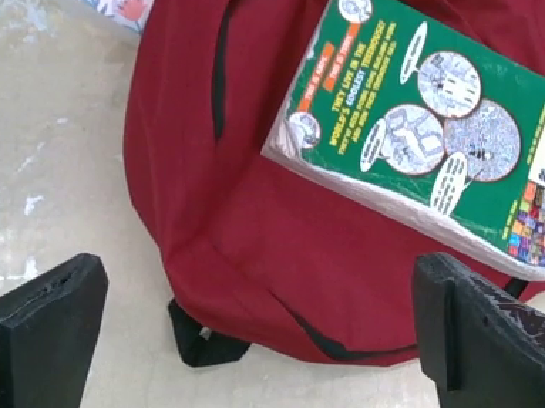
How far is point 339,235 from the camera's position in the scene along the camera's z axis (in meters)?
0.37

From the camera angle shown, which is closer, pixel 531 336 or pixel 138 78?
pixel 531 336

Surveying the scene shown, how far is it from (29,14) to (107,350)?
0.20 meters

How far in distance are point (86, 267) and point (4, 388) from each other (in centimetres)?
3.9

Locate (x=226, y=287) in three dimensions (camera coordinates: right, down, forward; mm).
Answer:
(-24, 44, 328)

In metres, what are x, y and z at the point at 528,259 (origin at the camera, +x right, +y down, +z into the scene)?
(0.159, 0.034, 0.375)

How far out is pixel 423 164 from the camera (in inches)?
14.68

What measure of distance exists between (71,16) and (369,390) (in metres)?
0.30

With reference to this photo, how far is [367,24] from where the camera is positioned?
0.38 metres

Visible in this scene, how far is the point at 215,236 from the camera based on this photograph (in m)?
0.34

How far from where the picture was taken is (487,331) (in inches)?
3.99

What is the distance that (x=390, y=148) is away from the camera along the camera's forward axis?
37.0 cm

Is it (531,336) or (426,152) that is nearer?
(531,336)

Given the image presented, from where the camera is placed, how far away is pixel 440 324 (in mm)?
130

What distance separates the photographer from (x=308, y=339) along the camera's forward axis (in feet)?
1.12

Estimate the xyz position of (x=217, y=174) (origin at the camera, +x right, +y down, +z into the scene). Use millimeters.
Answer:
(-29, -16, 326)

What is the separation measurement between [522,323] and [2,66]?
34.1 cm

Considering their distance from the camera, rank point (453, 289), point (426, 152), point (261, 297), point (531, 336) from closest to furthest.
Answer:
point (531, 336) < point (453, 289) < point (261, 297) < point (426, 152)

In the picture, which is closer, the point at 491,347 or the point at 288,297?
the point at 491,347

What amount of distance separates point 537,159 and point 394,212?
0.10 m

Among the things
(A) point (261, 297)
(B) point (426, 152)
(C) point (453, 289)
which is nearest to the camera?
(C) point (453, 289)

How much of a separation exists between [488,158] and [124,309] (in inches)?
9.50

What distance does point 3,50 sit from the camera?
35.8 centimetres
